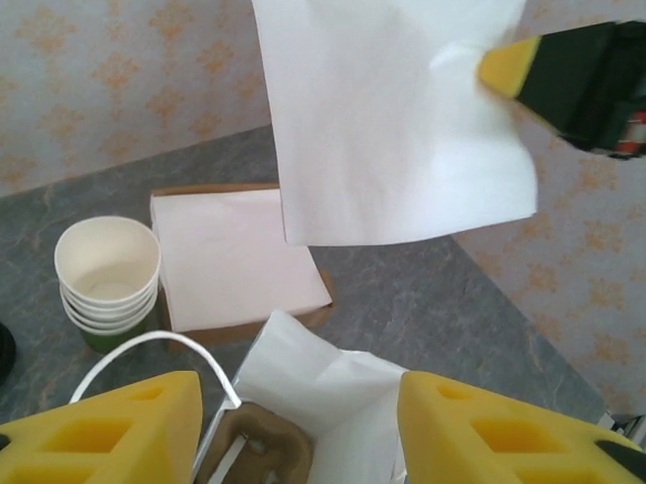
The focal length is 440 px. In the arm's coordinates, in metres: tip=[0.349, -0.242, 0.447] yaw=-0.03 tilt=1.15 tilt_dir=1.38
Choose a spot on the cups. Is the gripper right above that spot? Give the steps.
Cups: at (108, 284)
Going straight down, the gripper lands: below the image
Error right in the image ≈ -0.096 m
Error up in the image ≈ 0.210 m
Image right, in the arm's axes = (cos(yaw), sin(yaw)) = (cos(-0.03), sin(-0.03)) = (1.000, -0.030)
Image up, in the arm's axes = (-sin(yaw), cos(yaw)) = (0.030, 1.000)
Move = error right · image right + error up · image up = -0.096 · (1.000, -0.030) + 0.210 · (0.030, 1.000) = (-0.090, 0.213) m
Target = tip + move = (0.349, -0.242) + (-0.090, 0.213) = (0.259, -0.029) m
Distance to move = √((-0.090)² + 0.213²) = 0.231 m
Lined up (within 0.02 m)? 0.231 ≥ 0.02, so no
